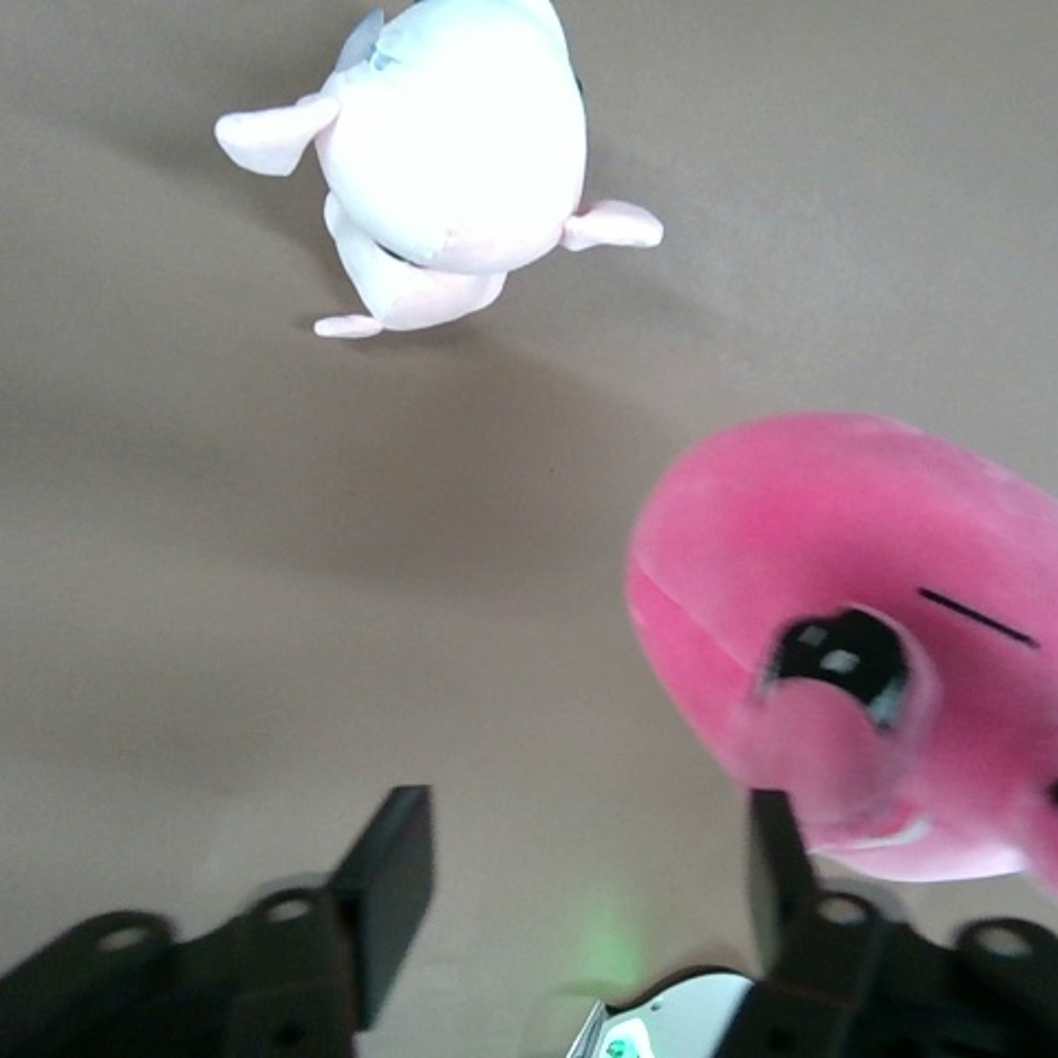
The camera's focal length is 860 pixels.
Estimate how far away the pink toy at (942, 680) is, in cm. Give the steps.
Real span ≈ 15.4 cm
Edges: (901, 878), (987, 463)
Span in pixels = sqrt((987 - 901)^2 + (878 - 463)^2) = 424 px
Depth = focal length * real span / span in pixels = 860 * 15.4 / 424 = 31.2 cm
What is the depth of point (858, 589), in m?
0.310
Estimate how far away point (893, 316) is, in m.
0.554
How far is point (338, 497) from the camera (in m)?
0.490
